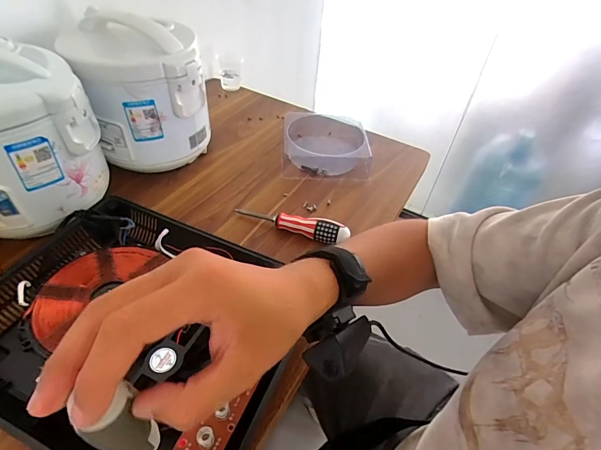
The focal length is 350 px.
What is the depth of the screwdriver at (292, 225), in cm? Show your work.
Opposite edges: (237, 209), (339, 242)
True size parallel to the image plane ≈ 16.8 cm
Size in pixels = √((339 − 237)² + (242 − 209)²) = 107 px
Depth = focal length × true size / size in pixels = 350 × 16.8 / 107 = 55.0 cm
